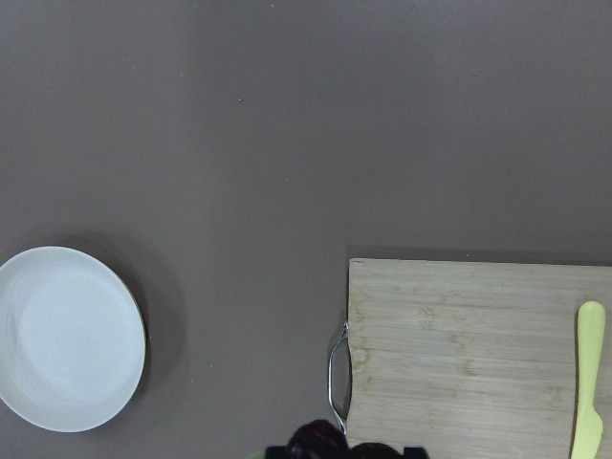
the spot at 320,39 depth from viewpoint (mm)	429
measured depth of the spot at 11,237 (mm)	498
the spot at 228,152 camera distance (mm)	451
